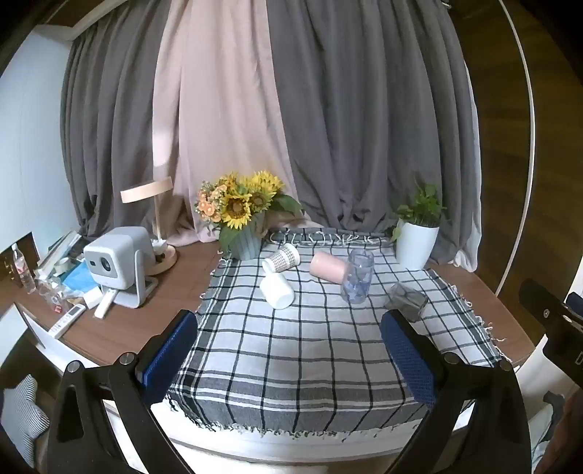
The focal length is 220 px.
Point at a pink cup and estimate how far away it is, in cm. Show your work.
Pixel: (328, 265)
Edge pixels: (323, 279), (332, 255)
Size in the image = sqrt((332 - 323)^2 + (279 - 255)^2) = 26 px
Real size: about 6.9 cm
Distance = focal length * real size / size in the image = 220 * 6.9 / 26 = 58.4 cm
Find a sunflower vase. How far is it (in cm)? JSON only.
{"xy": [245, 218], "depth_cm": 56.7}
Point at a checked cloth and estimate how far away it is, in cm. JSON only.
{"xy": [291, 350], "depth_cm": 39.9}
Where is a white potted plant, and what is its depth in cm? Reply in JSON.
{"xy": [417, 233], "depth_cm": 58.6}
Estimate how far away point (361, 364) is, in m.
0.357
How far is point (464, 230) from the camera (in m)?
0.599
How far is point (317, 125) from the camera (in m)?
0.617
